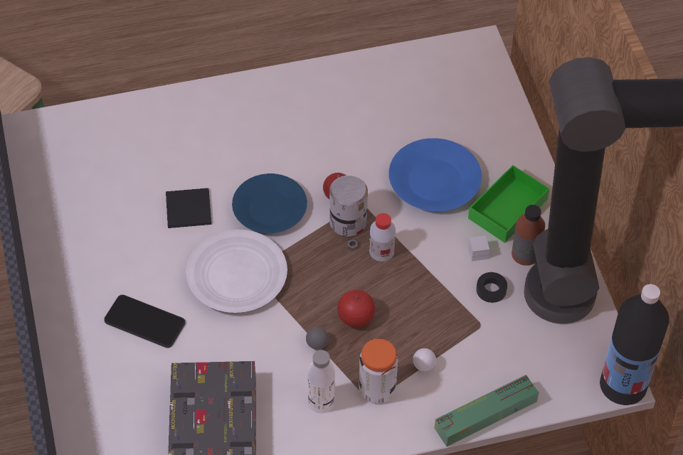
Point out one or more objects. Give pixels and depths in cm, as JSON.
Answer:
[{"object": "ball", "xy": [424, 360], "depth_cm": 291.1}, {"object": "plate", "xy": [236, 271], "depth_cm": 306.9}]

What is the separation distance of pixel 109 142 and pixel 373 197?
1.846ft

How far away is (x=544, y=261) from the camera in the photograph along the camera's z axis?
294.1 centimetres

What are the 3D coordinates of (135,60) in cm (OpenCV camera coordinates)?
(-55.8, -45.2, 427.0)

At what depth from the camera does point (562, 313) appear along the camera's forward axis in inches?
117.41

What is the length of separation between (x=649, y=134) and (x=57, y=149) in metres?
1.217

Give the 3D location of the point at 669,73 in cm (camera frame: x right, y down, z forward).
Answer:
(88.6, -41.6, 425.7)

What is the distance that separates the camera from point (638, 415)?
3184mm

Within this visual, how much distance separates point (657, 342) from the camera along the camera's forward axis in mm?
2741

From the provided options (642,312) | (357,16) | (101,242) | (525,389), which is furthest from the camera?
(357,16)

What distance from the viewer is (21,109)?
3.571m

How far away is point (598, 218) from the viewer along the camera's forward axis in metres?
3.188

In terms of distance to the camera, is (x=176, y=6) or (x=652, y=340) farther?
(x=176, y=6)

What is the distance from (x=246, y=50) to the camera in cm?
429.5

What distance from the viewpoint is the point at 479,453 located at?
140.72 inches

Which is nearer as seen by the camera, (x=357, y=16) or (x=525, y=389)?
(x=525, y=389)

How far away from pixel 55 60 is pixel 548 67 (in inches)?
60.69

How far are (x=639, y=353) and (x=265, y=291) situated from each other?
72.8cm
